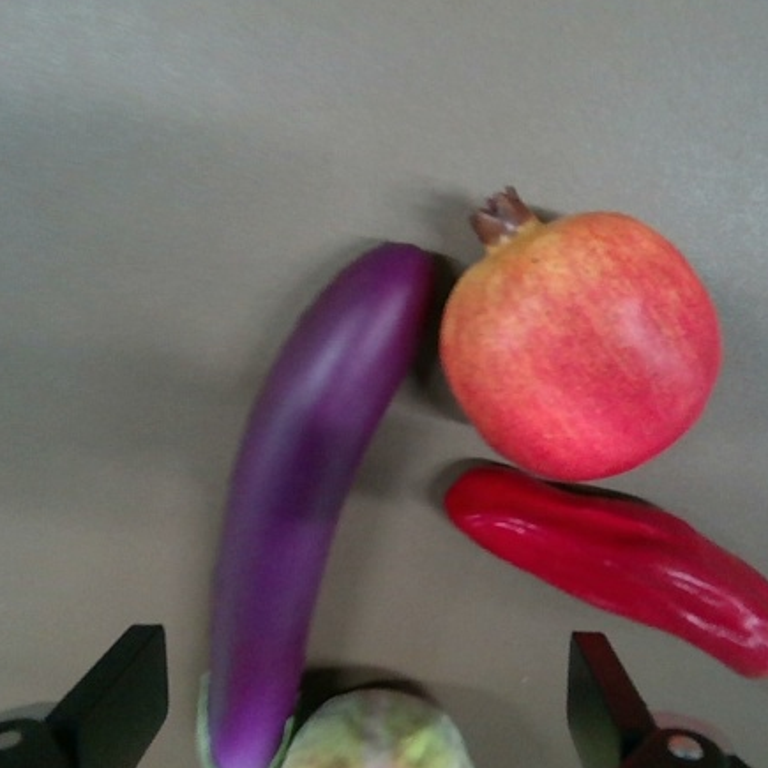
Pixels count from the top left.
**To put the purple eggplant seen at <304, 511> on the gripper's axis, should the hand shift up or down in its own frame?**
You'd move up.

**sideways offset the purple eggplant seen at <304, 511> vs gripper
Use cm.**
2.4cm left, roughly.

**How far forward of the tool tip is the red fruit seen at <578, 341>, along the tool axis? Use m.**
Roughly 0.015m ahead of the tips.

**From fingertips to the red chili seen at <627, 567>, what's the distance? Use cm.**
The gap is 10.8cm.

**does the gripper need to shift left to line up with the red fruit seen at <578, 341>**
no

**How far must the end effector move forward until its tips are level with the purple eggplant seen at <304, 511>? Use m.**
0.060m from the fingertips.

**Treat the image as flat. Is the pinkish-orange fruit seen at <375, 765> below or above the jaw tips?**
In the image, the pinkish-orange fruit seen at <375, 765> is below the jaw tips.

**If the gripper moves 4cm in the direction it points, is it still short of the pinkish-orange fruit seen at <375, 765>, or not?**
yes

